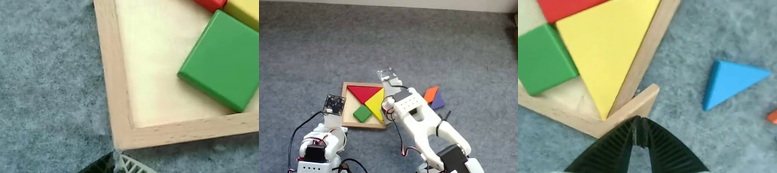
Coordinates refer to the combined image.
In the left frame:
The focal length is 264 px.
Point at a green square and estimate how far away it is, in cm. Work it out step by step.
Location: (229, 59)
Edge pixels: (208, 95), (250, 28)
Size in the image = √((250 − 208)² + (95 − 28)²) = 79 px
True size ≈ 3.5 cm
Distance = focal length × true size / size in the image = 264 × 3.5 / 79 = 11.7 cm
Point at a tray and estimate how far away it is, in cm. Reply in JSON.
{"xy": [109, 68], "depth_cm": 12.9}
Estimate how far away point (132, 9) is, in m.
0.132
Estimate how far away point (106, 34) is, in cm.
13.1
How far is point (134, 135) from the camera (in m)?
0.125
